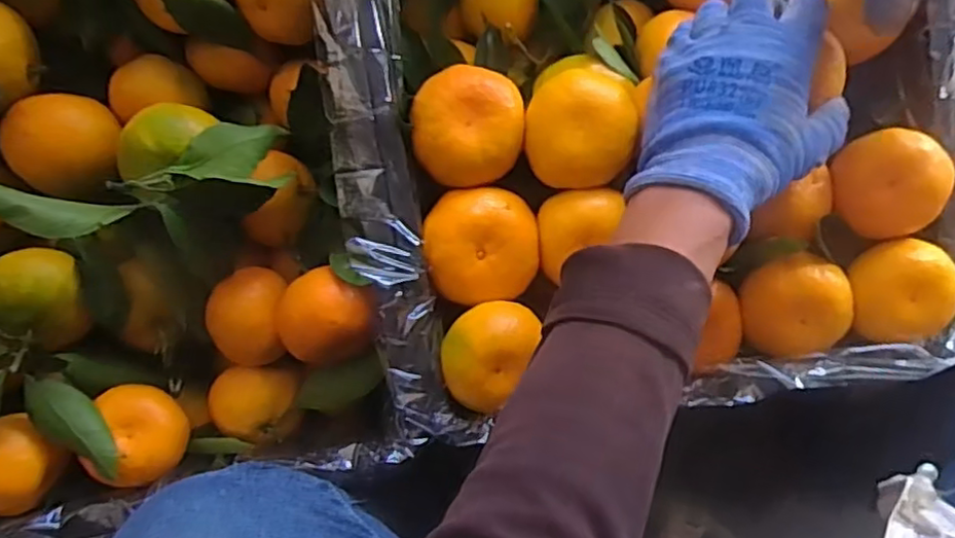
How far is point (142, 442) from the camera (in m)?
0.429
